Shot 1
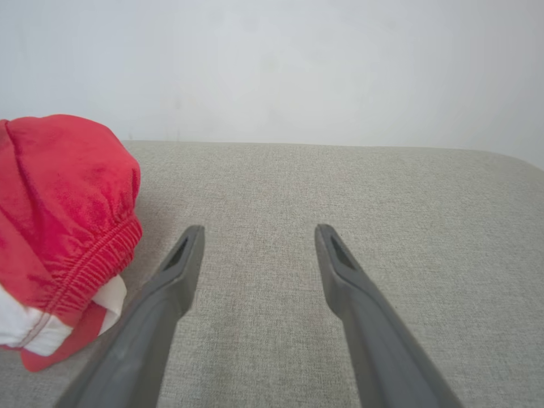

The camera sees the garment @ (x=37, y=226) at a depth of 131 millimetres.
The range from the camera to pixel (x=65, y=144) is 156 millimetres.
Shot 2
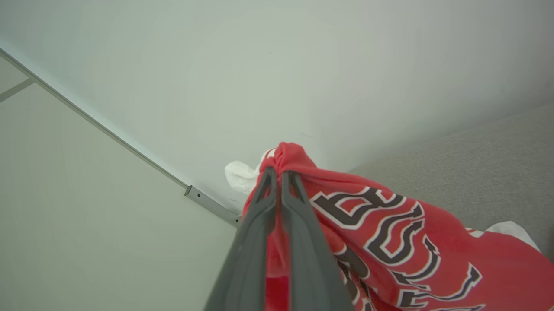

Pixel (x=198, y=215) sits 745 millimetres from the camera.
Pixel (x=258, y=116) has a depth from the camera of 577 millimetres.
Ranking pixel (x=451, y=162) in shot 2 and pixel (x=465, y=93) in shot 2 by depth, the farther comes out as pixel (x=465, y=93) in shot 2.
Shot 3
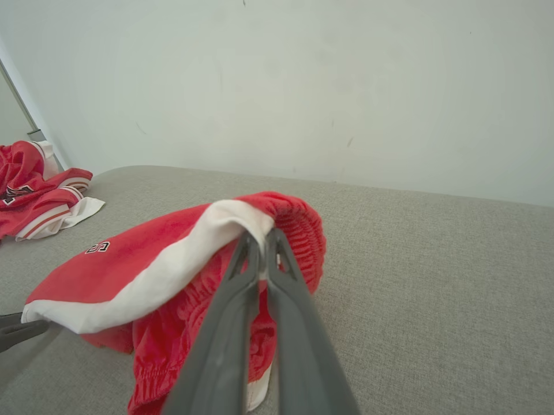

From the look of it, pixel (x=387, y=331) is 191 millimetres from the camera.
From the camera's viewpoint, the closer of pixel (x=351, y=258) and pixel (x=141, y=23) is pixel (x=351, y=258).
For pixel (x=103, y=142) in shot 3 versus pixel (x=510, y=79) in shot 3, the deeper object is pixel (x=103, y=142) in shot 3.
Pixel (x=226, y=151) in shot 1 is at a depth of 359 millimetres.
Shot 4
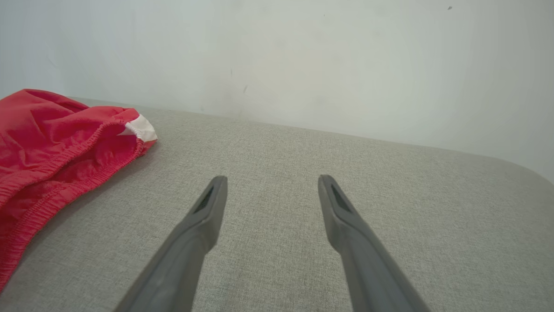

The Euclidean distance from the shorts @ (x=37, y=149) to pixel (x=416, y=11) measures 567 millimetres.
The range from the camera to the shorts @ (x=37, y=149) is 204 millimetres.
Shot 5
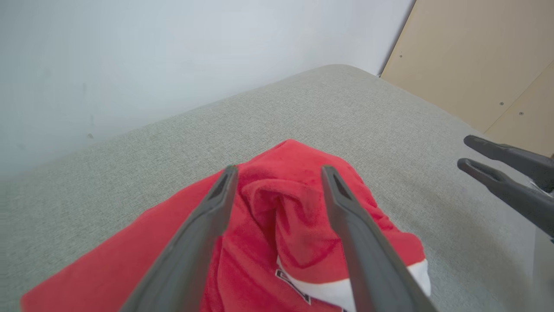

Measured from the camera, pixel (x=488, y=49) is 780 millimetres away.
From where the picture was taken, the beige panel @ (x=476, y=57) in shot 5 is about 819 millimetres away.
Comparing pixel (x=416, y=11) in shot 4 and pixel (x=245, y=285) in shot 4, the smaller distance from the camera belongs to pixel (x=245, y=285) in shot 4.
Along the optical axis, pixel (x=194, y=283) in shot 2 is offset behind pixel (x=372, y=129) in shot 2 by 108 millimetres.
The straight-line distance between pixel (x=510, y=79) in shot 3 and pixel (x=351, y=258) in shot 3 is 349 millimetres.
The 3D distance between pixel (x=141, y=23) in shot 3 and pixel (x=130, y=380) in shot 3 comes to 679 millimetres.
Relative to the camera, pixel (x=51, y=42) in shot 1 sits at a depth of 470 millimetres.
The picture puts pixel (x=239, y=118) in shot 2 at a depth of 592 millimetres.
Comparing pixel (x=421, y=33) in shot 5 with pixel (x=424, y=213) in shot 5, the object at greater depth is pixel (x=421, y=33) in shot 5.
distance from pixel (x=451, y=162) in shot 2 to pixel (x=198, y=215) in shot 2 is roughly 722 millimetres
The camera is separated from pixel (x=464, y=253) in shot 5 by 214 millimetres.
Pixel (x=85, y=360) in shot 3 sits 204 millimetres from the camera.
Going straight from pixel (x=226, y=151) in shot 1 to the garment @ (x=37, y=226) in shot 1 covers 248 millimetres.
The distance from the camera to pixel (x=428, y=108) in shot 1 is 493 millimetres.
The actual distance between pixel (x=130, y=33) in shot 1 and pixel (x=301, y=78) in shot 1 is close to 300 millimetres.
